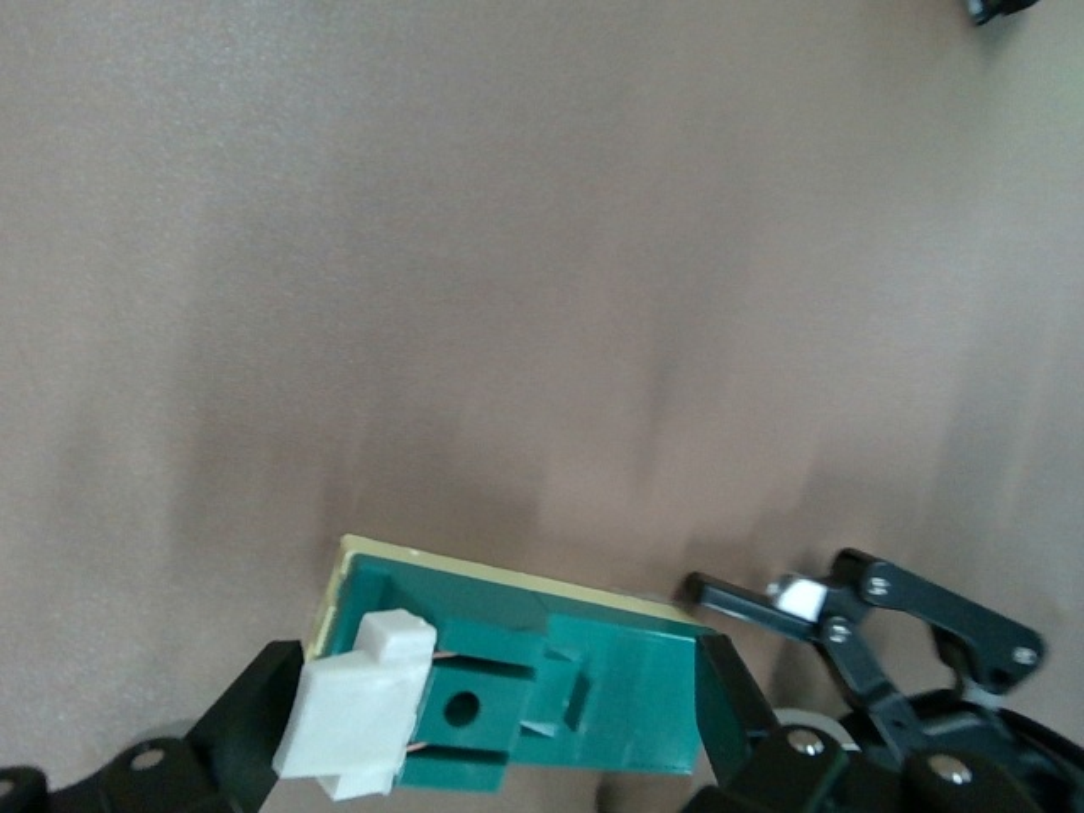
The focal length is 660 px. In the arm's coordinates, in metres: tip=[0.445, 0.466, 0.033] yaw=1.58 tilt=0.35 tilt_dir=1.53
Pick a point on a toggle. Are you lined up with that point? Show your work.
Toggle: pixel (359, 725)
Spot straight below the gripper: (502, 647)
Gap right in the picture ≈ -0.037 m
Gap up in the picture ≈ 0.003 m
Picture right, in the arm's axes = (cos(yaw), sin(yaw)) = (cos(1.58), sin(1.58)) = (-0.009, 1.000)
Picture up, in the arm's axes = (-sin(yaw), cos(yaw)) = (-1.000, -0.009)
Move = gap right × picture right + gap up × picture up = -0.037 × (-0.009, 1.000) + 0.003 × (-1.000, -0.009) = (-0.003, -0.037) m
New position = tip + move = (0.445, 0.466) + (-0.003, -0.037) = (0.442, 0.429) m
Distance to move = √((-0.003)² + (-0.037)²) = 0.037 m
Lined up (within 0.02 m)? 0.037 ≥ 0.02, so no
